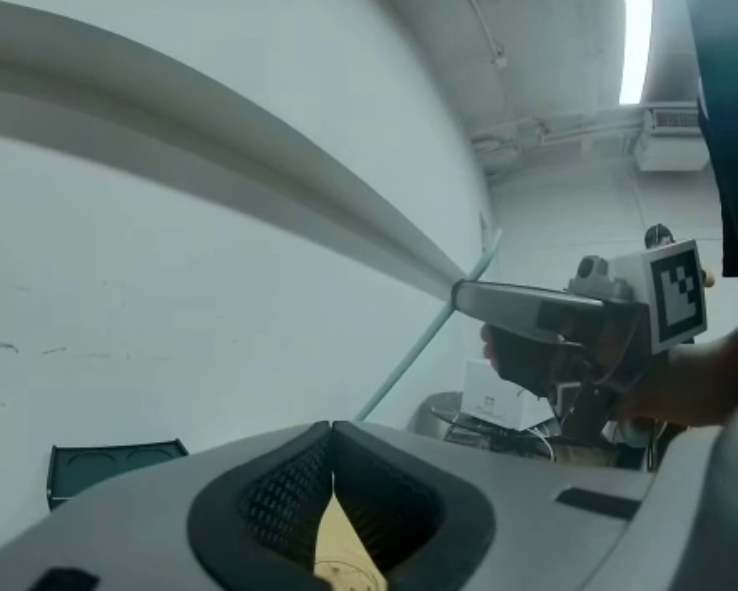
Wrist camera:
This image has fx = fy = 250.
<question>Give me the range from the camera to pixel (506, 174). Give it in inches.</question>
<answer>107.7</answer>
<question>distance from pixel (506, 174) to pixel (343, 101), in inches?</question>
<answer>111.9</answer>
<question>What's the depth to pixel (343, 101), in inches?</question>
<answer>25.0</answer>
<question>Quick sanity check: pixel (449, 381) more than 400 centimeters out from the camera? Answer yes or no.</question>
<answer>no</answer>
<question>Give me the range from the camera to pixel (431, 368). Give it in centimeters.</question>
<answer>147.9</answer>
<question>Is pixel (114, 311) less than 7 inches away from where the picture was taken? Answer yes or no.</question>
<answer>no</answer>
